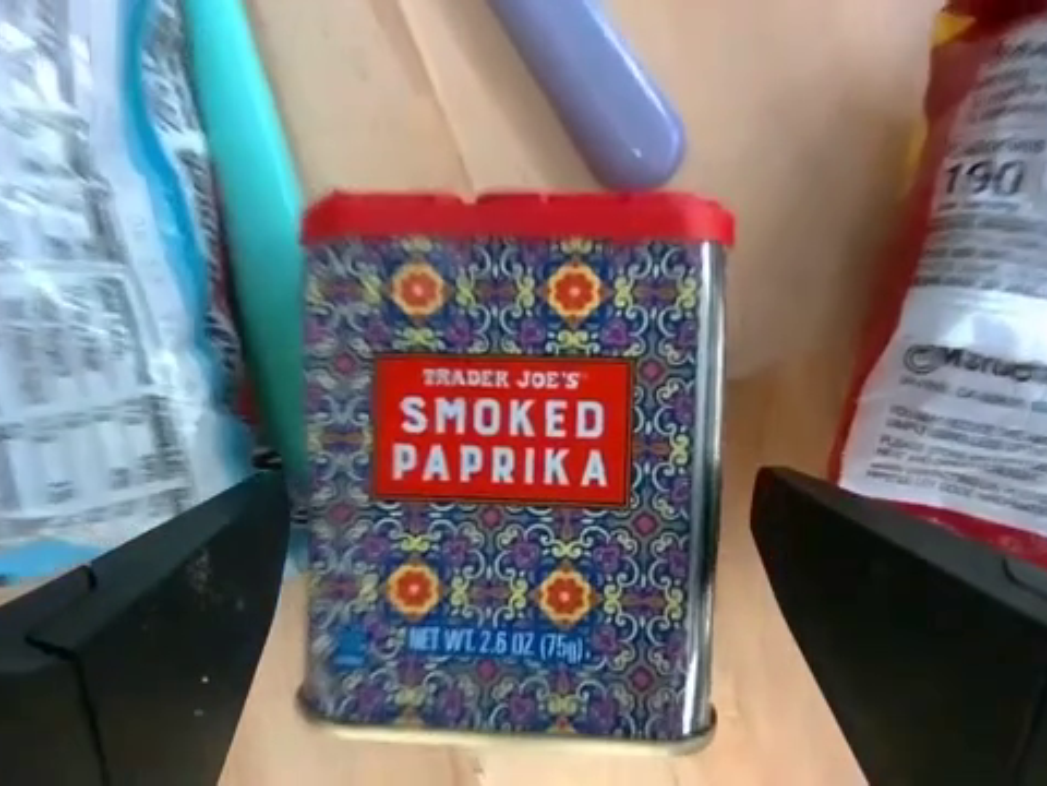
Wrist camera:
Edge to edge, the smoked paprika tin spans 0.058 meters.
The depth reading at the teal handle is 0.139 meters.
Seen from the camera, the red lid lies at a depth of 0.097 meters.
